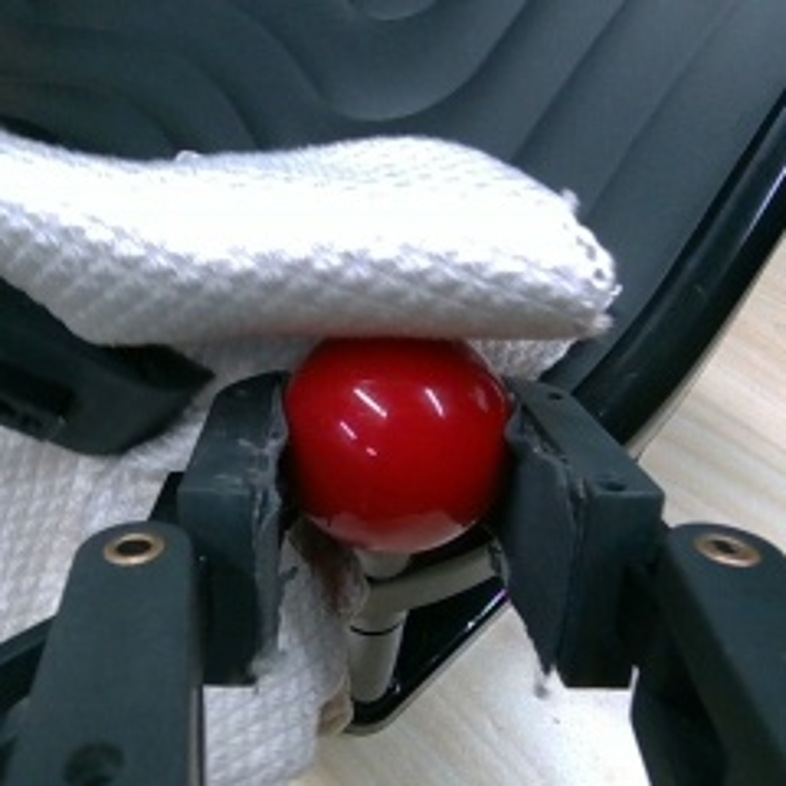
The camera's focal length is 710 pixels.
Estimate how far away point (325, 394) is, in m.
0.085
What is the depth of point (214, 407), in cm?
9.2
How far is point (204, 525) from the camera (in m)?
0.070
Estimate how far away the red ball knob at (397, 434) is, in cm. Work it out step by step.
Actual size: about 2.5 cm
Edge pixels: (397, 342), (397, 551)
Size in pixels = 551 - 342 = 209 px
Distance from the camera = focal length * actual size / size in pixels = 710 * 2.5 / 209 = 8.5 cm
